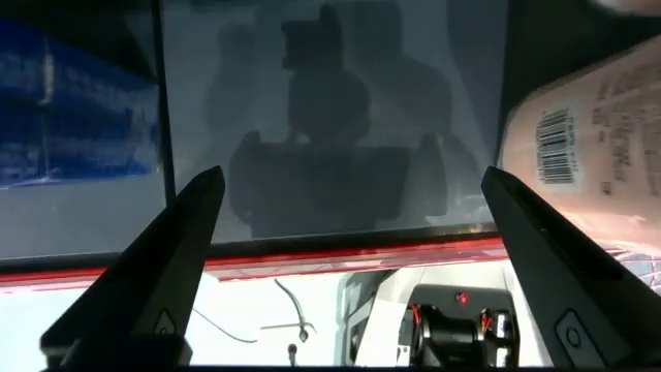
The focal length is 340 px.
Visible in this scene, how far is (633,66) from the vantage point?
99 millimetres

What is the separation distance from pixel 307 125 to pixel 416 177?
6.7 cm

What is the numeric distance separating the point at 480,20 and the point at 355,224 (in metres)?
0.131

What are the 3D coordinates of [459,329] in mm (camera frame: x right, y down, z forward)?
(374, 410, 1005)

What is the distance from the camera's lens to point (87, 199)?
0.618 feet

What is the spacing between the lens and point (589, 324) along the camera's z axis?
7.2 centimetres

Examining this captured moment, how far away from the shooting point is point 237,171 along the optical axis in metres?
0.189

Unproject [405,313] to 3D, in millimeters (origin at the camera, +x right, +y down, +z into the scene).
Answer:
(213, 361, 997)

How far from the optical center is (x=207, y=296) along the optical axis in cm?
122.7

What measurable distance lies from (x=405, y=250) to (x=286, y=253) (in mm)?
66

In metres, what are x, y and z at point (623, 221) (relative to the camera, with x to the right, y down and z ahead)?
(0.094, 0.010, 0.110)

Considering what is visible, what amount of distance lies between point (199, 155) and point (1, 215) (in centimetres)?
11.6

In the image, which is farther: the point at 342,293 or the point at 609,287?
the point at 342,293

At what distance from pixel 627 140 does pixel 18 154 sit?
0.183m

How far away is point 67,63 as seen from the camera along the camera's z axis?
120mm

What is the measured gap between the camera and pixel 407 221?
18.7cm

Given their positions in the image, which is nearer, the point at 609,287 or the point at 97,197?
the point at 609,287

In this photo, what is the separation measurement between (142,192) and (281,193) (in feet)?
0.258

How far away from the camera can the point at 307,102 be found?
188mm

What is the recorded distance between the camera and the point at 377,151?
188 millimetres

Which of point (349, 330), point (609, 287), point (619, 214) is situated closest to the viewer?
point (609, 287)

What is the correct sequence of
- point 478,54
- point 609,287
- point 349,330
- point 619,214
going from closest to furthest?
point 609,287 < point 619,214 < point 478,54 < point 349,330
